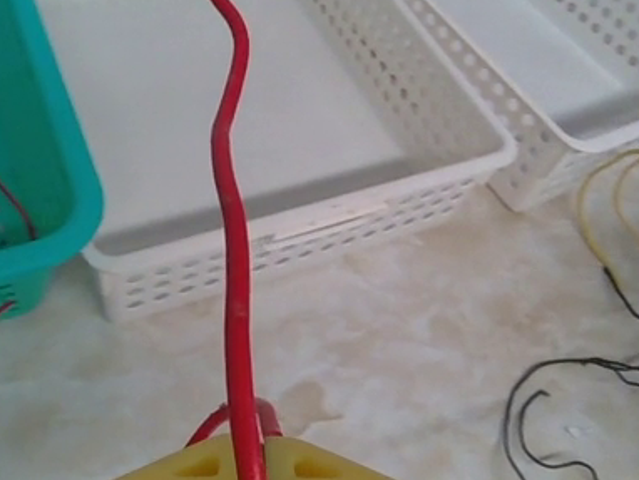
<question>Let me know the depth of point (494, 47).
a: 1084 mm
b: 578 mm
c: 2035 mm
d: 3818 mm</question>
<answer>b</answer>
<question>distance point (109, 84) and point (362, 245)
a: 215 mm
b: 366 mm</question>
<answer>a</answer>
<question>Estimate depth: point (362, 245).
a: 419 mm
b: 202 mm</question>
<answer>a</answer>
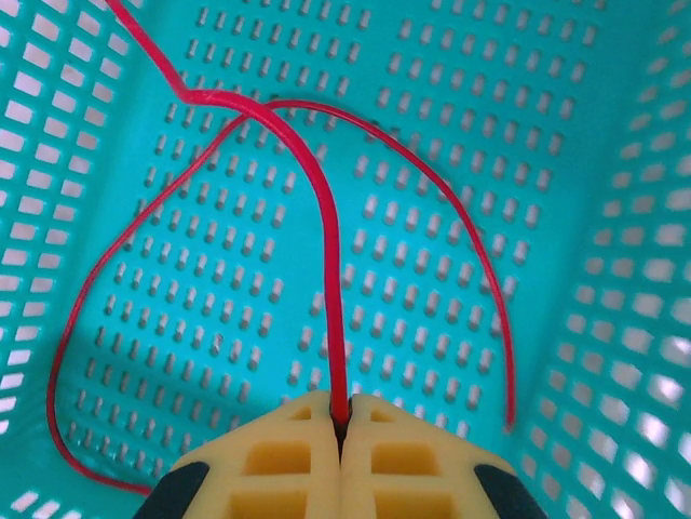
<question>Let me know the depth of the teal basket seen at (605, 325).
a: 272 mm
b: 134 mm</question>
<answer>b</answer>
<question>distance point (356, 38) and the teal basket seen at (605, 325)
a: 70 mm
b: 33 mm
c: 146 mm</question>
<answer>c</answer>
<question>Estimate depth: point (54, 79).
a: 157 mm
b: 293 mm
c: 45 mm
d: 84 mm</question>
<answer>a</answer>
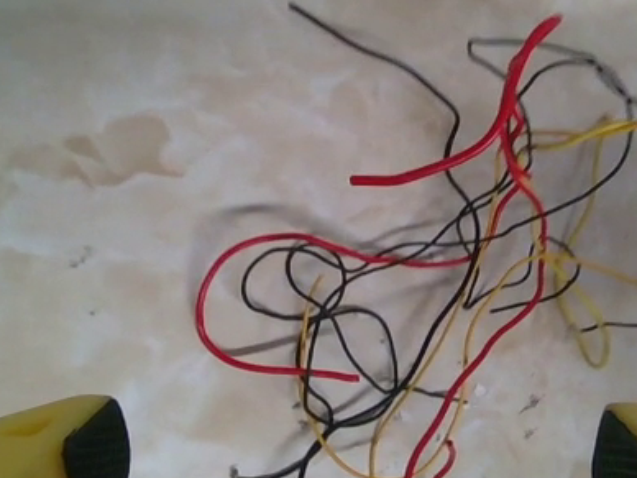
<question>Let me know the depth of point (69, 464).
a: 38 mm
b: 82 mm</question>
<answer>b</answer>
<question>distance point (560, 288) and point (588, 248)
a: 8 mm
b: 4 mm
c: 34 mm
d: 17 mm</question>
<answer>c</answer>
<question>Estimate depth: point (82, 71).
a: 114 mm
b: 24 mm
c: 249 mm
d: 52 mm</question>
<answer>c</answer>
